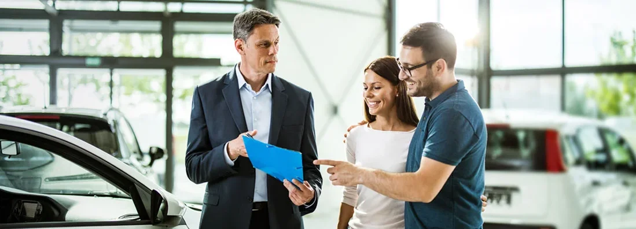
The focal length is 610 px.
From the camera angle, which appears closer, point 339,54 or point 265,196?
point 265,196

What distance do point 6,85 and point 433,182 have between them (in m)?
8.67

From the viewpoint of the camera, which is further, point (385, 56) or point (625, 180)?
point (625, 180)

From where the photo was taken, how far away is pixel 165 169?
9.27 meters

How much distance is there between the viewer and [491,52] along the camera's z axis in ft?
32.6

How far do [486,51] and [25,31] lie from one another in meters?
7.18

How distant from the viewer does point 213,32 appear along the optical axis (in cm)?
946

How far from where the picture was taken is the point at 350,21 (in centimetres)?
999

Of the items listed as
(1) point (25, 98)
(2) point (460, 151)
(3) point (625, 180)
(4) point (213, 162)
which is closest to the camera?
(2) point (460, 151)

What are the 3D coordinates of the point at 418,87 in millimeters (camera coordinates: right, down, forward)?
(346, -92, 2094)

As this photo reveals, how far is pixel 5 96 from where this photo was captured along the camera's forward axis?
9.09m

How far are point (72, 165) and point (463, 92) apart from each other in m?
2.10

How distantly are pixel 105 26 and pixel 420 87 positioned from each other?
8.04 meters

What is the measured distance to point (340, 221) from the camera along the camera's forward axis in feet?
8.50

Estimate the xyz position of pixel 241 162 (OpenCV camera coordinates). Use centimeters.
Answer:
(-30, 19, 237)

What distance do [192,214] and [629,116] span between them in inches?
277

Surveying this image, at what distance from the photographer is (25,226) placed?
223 centimetres

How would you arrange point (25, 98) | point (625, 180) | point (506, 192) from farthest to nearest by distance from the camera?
point (25, 98) > point (625, 180) > point (506, 192)

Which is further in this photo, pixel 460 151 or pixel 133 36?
pixel 133 36

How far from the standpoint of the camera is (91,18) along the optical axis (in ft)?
30.1

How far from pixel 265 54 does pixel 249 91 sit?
0.57 feet

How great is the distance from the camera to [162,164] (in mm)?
9289

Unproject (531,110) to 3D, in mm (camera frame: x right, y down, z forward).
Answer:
(3229, -57, 9219)
